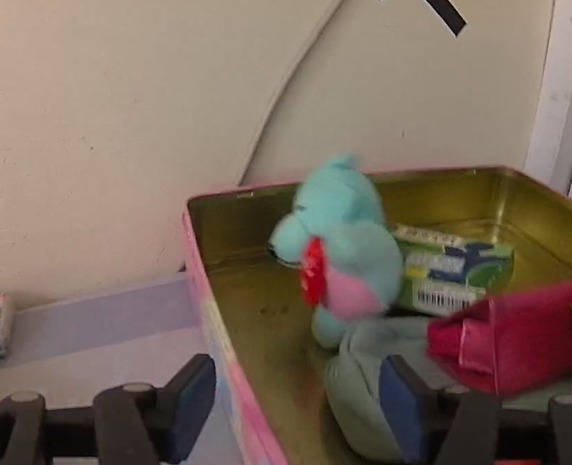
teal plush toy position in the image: x=342, y=252
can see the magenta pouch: Yes
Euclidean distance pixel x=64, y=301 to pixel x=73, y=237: 0.048 metres
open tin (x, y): x=233, y=374
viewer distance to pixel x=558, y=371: 0.225 metres
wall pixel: x=35, y=12
